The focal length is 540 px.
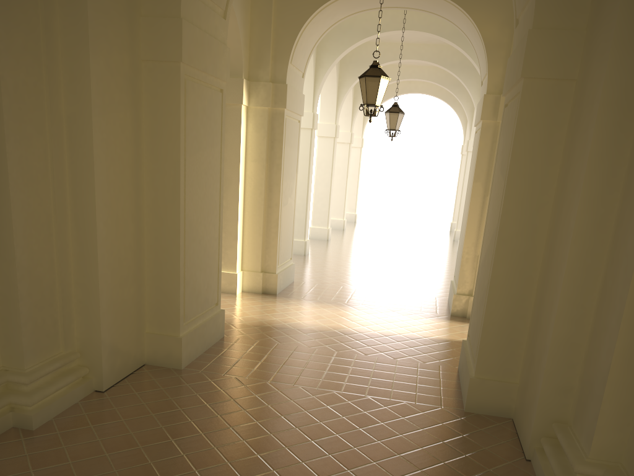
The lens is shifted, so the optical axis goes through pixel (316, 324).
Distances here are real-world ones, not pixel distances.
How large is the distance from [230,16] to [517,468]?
838 centimetres

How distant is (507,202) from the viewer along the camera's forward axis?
222 inches

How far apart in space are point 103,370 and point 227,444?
184 cm

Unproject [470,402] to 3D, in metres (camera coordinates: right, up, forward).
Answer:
(1.76, -0.90, 6.24)

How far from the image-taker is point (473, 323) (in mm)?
6893

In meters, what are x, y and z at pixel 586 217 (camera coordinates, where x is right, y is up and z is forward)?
(2.30, 0.91, 4.62)

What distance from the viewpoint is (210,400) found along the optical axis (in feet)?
20.0

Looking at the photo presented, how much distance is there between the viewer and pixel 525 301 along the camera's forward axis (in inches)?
231

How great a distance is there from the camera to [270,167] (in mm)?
10513

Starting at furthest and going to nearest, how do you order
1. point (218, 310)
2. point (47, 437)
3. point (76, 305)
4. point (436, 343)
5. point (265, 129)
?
point (265, 129) > point (436, 343) > point (218, 310) > point (76, 305) > point (47, 437)

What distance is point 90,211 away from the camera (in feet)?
18.1

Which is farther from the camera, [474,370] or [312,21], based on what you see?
[312,21]

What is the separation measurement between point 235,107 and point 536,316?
22.8 feet

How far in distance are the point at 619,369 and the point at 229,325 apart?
19.8 ft

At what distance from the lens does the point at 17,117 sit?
15.6 ft

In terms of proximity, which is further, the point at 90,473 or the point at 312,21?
the point at 312,21

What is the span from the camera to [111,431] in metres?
5.25

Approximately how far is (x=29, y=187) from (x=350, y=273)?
9592 mm

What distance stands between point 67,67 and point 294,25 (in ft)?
19.0

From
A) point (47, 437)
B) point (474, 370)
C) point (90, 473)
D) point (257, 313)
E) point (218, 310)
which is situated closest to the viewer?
point (90, 473)

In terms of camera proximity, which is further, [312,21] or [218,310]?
[312,21]

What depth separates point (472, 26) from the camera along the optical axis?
9462mm

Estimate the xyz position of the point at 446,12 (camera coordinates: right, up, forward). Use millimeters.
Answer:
(2375, 5733, 9977)
